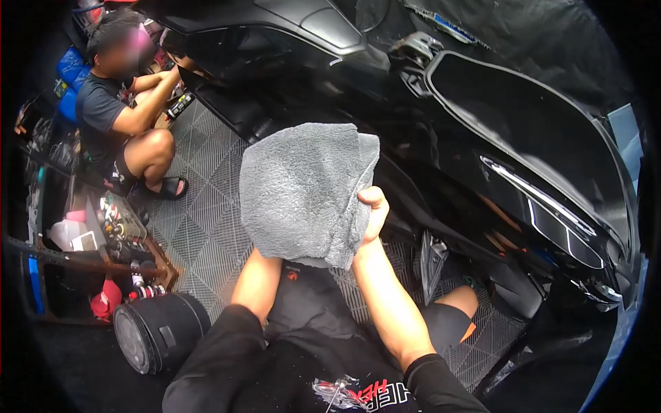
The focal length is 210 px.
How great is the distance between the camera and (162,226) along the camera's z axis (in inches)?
34.20

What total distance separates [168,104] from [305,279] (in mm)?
1521

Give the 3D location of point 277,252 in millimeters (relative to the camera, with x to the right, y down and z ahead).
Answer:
(-82, 74, 309)

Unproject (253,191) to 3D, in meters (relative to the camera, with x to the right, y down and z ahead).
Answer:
(-0.110, -0.018, 0.284)

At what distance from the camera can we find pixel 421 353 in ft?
0.926

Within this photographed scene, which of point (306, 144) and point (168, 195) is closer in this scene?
point (306, 144)

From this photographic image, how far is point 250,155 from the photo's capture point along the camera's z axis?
296 millimetres

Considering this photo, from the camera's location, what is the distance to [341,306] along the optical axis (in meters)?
0.529

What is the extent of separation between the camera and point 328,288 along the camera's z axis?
0.526 m

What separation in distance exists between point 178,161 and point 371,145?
1175 millimetres

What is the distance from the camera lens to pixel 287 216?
0.939ft

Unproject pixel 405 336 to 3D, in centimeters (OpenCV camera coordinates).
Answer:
(12.9, 23.1, 30.0)

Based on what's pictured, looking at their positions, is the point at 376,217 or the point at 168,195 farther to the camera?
the point at 168,195

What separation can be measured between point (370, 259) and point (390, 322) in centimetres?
12.4

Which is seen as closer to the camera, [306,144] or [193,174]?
[306,144]

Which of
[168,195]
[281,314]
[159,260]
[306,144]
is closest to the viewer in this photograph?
[306,144]

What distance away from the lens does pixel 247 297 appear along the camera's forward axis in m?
0.350

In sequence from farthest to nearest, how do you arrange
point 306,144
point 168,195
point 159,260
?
point 168,195
point 159,260
point 306,144

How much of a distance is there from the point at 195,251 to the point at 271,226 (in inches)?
31.78

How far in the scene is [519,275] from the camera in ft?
1.114

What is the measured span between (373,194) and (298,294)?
0.345m

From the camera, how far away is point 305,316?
1.517 ft

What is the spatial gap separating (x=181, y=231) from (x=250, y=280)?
30.61 inches
